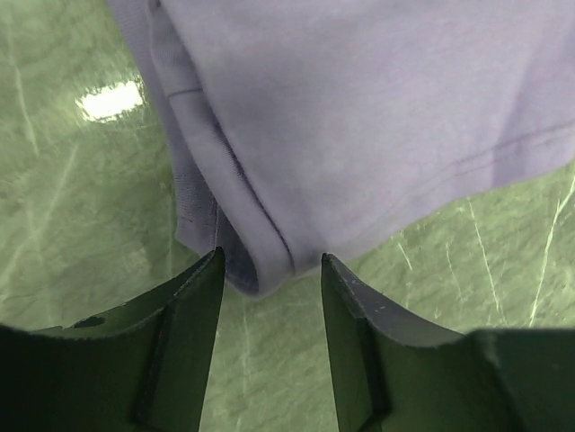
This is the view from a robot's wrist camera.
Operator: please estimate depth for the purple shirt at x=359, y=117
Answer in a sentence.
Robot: The distance from the camera to the purple shirt at x=359, y=117 comes out to 0.146 meters.
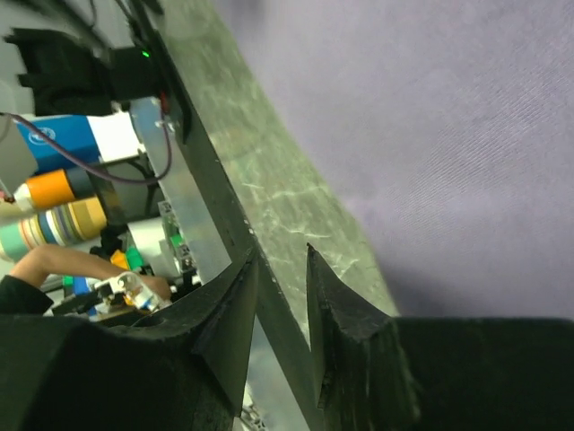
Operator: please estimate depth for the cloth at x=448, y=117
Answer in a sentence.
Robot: The distance from the camera to the cloth at x=448, y=117 comes out to 0.115 meters.
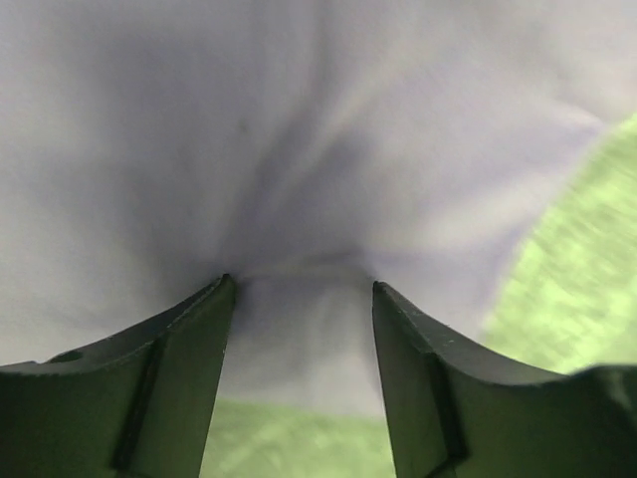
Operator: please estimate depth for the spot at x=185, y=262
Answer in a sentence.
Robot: The distance from the camera to the spot at x=185, y=262 comes out to 0.156 meters.
